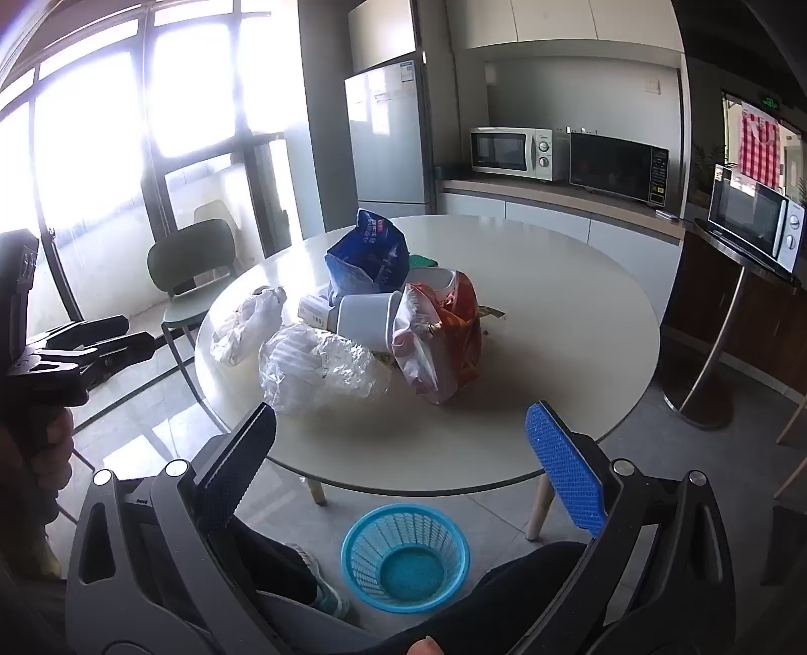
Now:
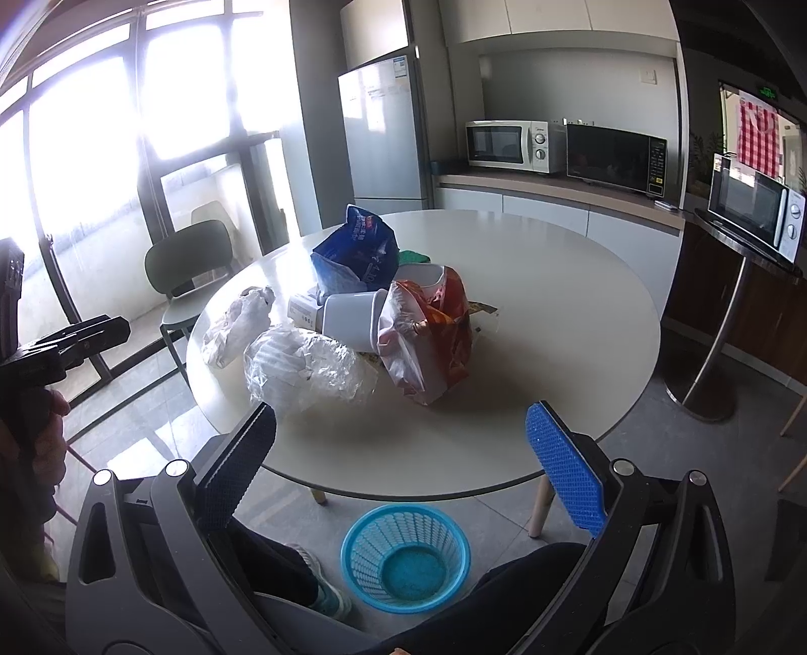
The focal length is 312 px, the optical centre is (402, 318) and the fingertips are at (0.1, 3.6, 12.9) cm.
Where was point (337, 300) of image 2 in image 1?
[353, 300]
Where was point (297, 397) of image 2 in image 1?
[312, 395]
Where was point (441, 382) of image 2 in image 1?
[453, 381]
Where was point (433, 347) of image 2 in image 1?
[447, 348]
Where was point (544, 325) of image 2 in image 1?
[549, 329]
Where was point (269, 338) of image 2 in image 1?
[285, 337]
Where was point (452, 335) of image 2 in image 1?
[465, 337]
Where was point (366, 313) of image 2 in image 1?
[382, 314]
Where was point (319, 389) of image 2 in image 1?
[333, 387]
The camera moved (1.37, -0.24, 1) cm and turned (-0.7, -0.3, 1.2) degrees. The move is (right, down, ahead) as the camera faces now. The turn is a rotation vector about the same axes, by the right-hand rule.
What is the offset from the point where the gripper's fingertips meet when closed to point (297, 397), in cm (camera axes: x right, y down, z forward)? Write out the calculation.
Match in image 1: (312, 395)
Lens distortion: too large to triangulate
Estimated depth: about 23.9 cm
Right of the camera: about -8.6 cm
Down from the camera: about 6.5 cm
From the fingertips = (right, down, depth) - fingertips = (-8.6, 6.5, 23.9) - (0.1, 3.6, 12.9) = (-8.7, 2.9, 11.0) cm
Between the fingers? no
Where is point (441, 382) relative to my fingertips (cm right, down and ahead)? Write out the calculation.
Match in image 1: (453, 381)
Lens distortion: small
Corrected for the turn = (453, 381) rotated by (0.7, 0.3, -1.2) degrees = (456, 376)
Parallax in x = 456 - 441 = 15 px
Pixels from centre = 456 - 402 = 54 px
Depth = (focal length * move right - pixels from centre * move ahead) / parallax = (312 * 1.37 - 54 * 1) / 15 = (427.44 - 54) / 15 = 373.44 / 15 = 24.9 cm
Right of the camera = (x - centre x) * depth / focal length = (441 - 402) * 24.9 / 312 = 3.1 cm
Down from the camera = (y - centre y) * depth / focal length = (382 - 318) * 24.9 / 312 = 5.1 cm
From the fingertips = (right, down, depth) - fingertips = (3.1, 5.1, 24.9) - (0.1, 3.6, 12.9) = (3.0, 1.5, 12.0) cm
Between the fingers? no
